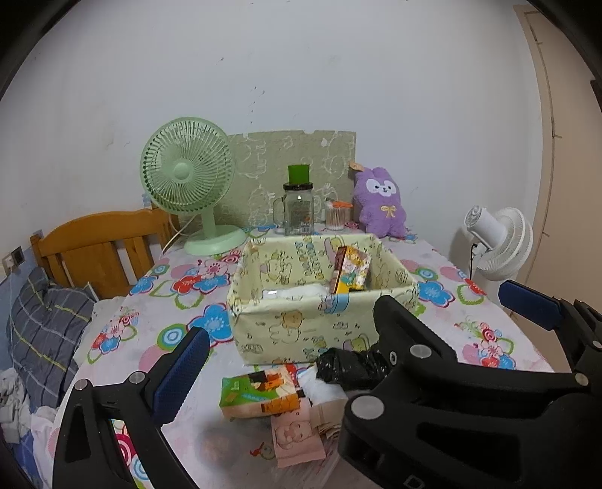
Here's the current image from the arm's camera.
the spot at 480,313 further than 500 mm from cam Nope.
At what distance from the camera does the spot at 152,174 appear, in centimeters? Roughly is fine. Depth: 38 cm.
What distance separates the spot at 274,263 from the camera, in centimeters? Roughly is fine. I'd estimate 34 cm.
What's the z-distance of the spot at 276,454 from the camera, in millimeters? Around 139 mm.
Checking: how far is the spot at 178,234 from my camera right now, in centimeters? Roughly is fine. Approximately 65 cm.
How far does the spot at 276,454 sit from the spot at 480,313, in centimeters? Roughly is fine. ~36 cm
